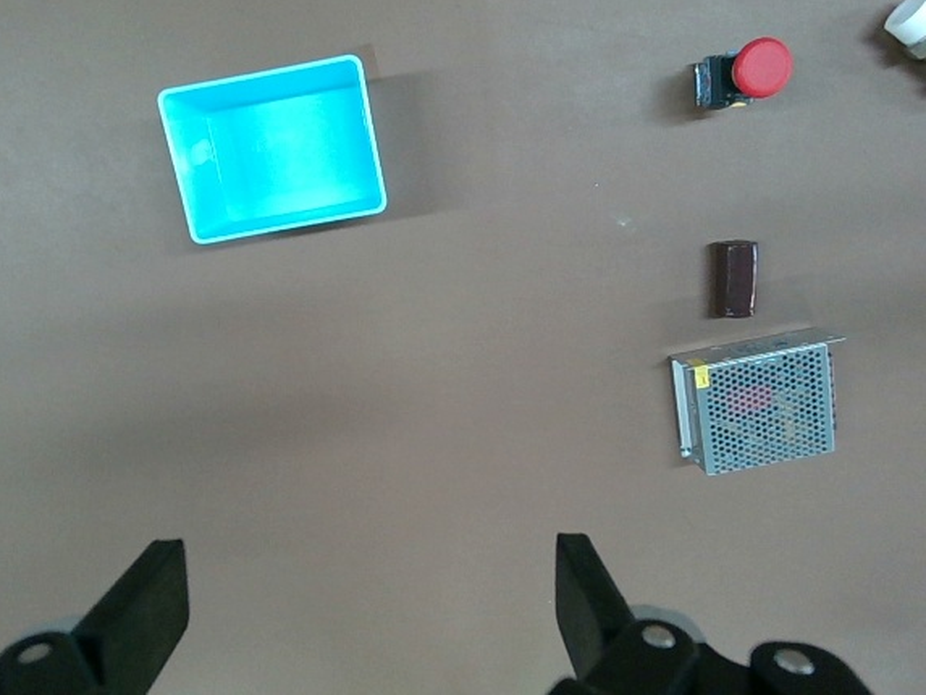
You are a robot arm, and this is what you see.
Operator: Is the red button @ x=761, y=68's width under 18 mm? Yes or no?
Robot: no
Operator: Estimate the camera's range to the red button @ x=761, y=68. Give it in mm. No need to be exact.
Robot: 422 mm
